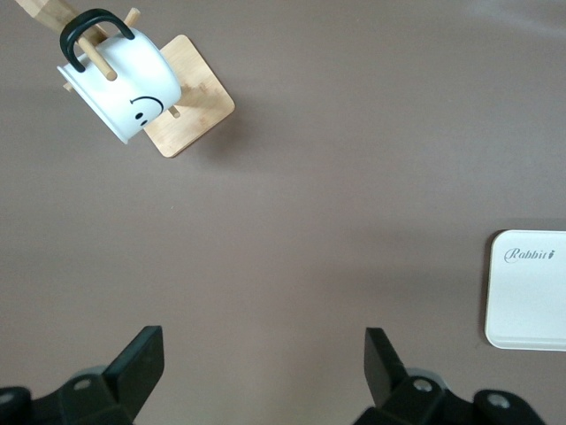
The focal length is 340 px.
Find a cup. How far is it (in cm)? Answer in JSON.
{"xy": [144, 90], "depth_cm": 34.5}
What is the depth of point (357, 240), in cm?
63.1
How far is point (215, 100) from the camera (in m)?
0.61
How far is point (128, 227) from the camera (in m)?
0.65
